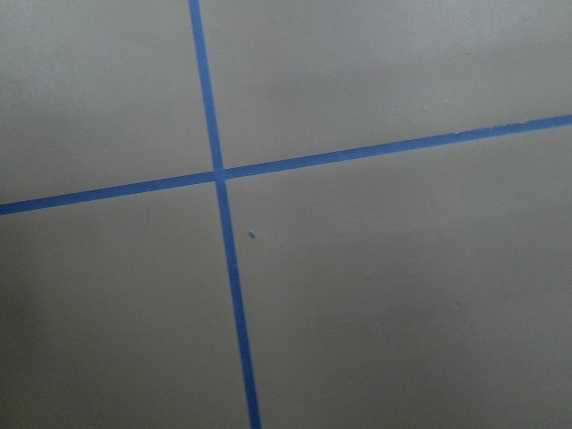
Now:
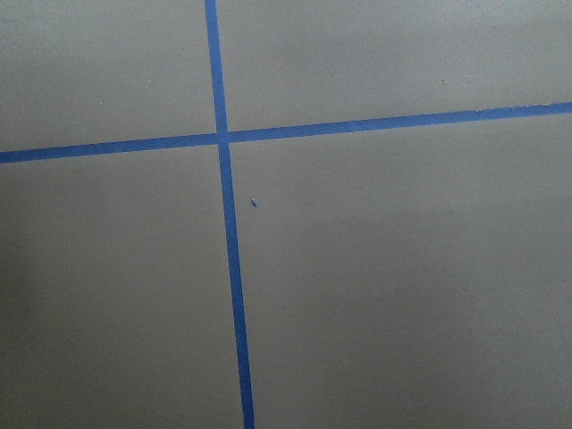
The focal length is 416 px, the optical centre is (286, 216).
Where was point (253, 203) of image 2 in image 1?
[251, 234]
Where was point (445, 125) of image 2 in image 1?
[427, 149]
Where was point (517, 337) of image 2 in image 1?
[513, 347]
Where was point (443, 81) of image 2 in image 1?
[422, 108]
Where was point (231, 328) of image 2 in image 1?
[237, 354]
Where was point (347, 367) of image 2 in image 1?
[350, 386]
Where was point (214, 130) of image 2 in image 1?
[211, 169]
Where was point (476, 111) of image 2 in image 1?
[456, 133]
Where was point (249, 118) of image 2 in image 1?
[243, 155]
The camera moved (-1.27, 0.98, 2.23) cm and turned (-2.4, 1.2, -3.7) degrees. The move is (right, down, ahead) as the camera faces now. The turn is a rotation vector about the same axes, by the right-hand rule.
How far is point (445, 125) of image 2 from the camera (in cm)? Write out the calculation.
Match in image 1: (427, 149)
Lens distortion: small
Without the rotation = (427, 149) rotated by (2.4, -1.2, 3.7) degrees = (423, 141)
Parallax in x = 423 − 445 = -22 px
Pixels from centre = 423 − 286 = 137 px
Depth = (focal length × move right − pixels from centre × move ahead) / parallax = (416 × (-1.27) − 137 × 2.23) / (-22) = (-528.32 − 305.51) / (-22) = -833.83 / (-22) = 37.9 cm
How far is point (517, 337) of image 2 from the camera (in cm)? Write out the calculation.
Match in image 1: (513, 347)
Lens distortion: small
Without the rotation = (513, 347) rotated by (2.4, -1.2, 3.7) degrees = (491, 340)
Parallax in x = 491 − 517 = -26 px
Pixels from centre = 491 − 286 = 205 px
Depth = (focal length × move right − pixels from centre × move ahead) / parallax = (416 × (-1.27) − 205 × 2.23) / (-26) = (-528.32 − 457.15) / (-26) = -985.47 / (-26) = 37.9 cm
